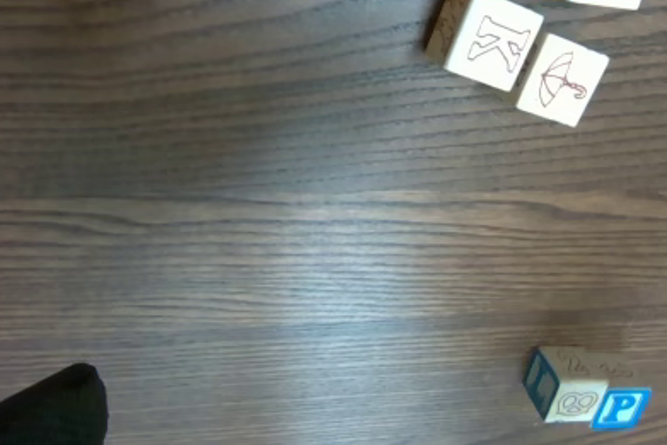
After releasing the pale block near (485, 28), which way in the camera image should the wrist move to get to the blue-P block near (621, 404), left or right?
right
If the pale block near (485, 28) slid steadily leftward across the picture while the blue-P block near (621, 404) stayed put, would their side-to-side gap shrink at first?
no
Cutting a taut straight cable from the camera to each object, which object, the blue-P block near (621, 404) or the pale block near (485, 28), gets the longer cable?
the blue-P block
Starting at the camera, which would the arm touch after the shorter straight move, the blue-P block near (621, 404) or the pale block near (485, 28)?
the pale block
